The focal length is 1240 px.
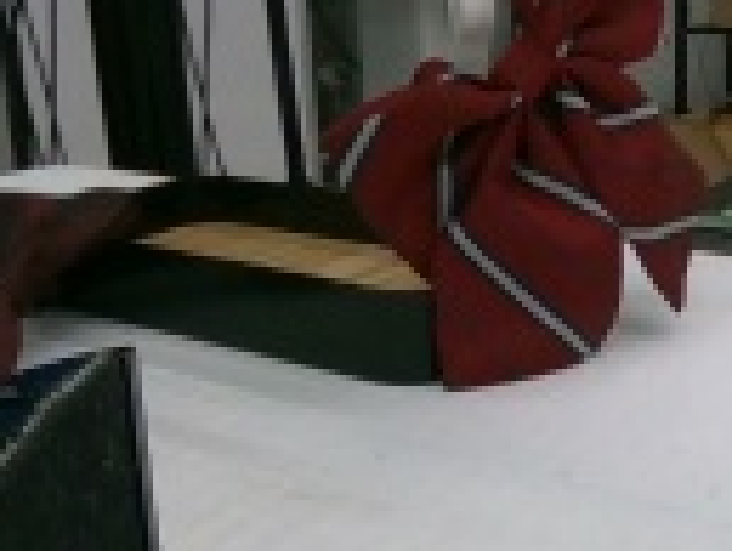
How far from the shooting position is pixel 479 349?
1.198 feet

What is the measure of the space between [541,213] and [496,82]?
0.040 m

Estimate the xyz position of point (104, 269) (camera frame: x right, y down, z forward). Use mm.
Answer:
(-89, -1, 449)

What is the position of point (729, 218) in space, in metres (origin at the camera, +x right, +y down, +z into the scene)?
(0.504, -0.079, 1.670)

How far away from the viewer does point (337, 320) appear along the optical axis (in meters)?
0.382

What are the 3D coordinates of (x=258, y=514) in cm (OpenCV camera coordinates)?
(-2.5, 5.8, 30.0)

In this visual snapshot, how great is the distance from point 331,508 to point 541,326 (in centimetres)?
10.1

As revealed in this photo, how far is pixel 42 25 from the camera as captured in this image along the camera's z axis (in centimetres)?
158.3

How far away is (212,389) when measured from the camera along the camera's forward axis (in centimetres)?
38.4

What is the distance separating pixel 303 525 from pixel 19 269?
180 mm

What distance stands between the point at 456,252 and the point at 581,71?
67 millimetres

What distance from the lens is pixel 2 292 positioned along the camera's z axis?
0.407m

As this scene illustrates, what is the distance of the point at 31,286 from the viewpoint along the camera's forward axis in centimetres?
45.3

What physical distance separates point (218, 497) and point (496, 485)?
0.227 ft

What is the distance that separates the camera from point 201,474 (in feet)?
1.064

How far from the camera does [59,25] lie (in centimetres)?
161.3

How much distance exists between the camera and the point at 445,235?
0.357 metres
